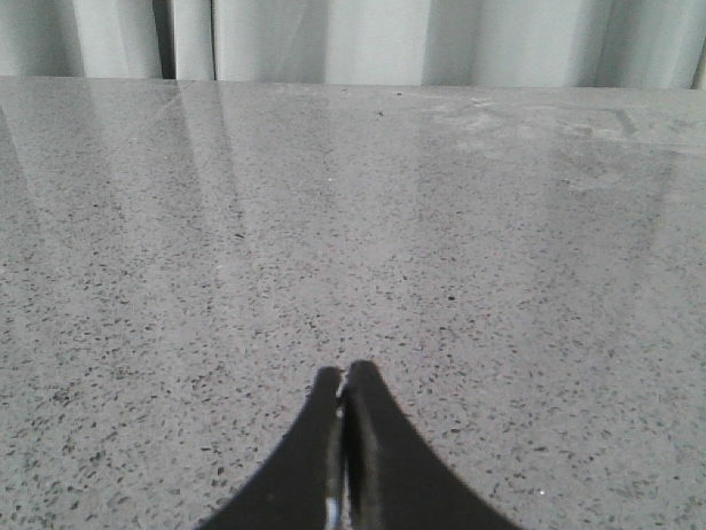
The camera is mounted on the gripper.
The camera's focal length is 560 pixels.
Point (679, 249) is at a depth of 31.8 centimeters.
The nearer to the camera, of point (550, 69) and point (453, 242), is point (453, 242).
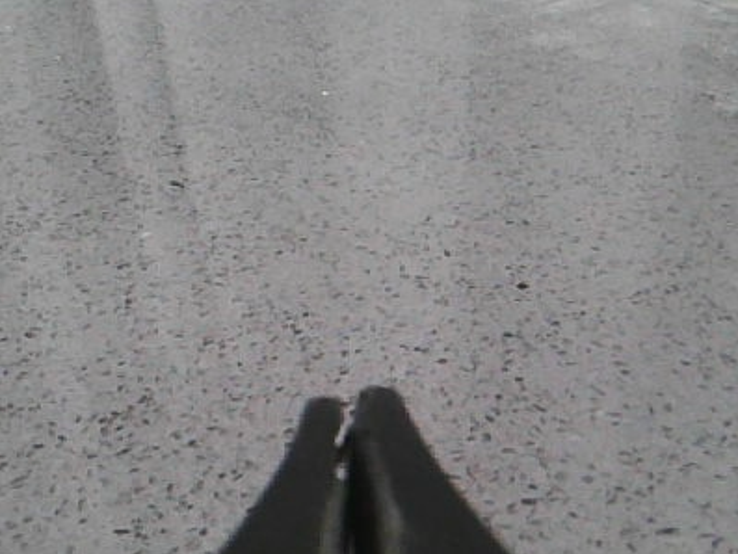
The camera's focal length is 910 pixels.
Point (491, 452) is at a depth of 21.6 centimeters.
The nearer to the camera, of point (341, 309) and point (701, 129), is point (341, 309).
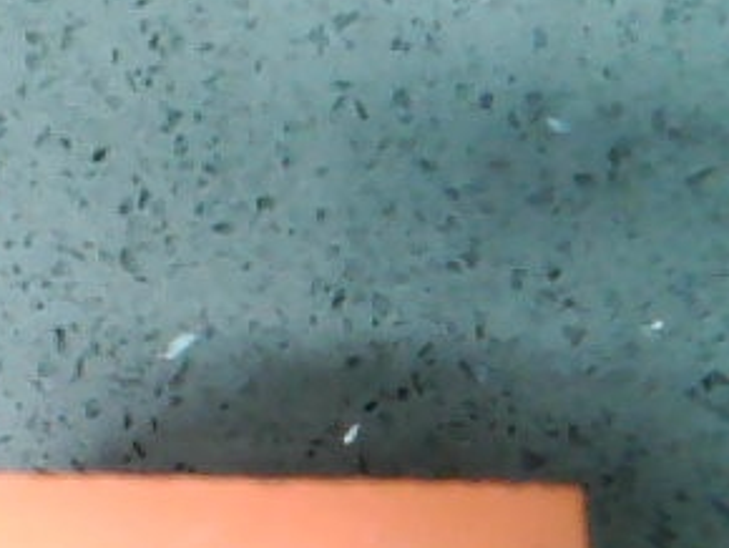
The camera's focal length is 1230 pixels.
Point (614, 307) is at a depth of 18.5 centimeters.
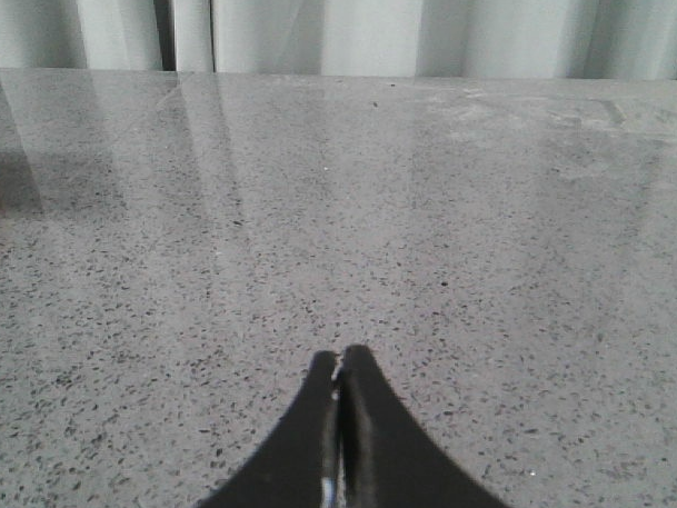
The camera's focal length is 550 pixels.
Point (116, 203) is at a depth of 34.1 centimeters.
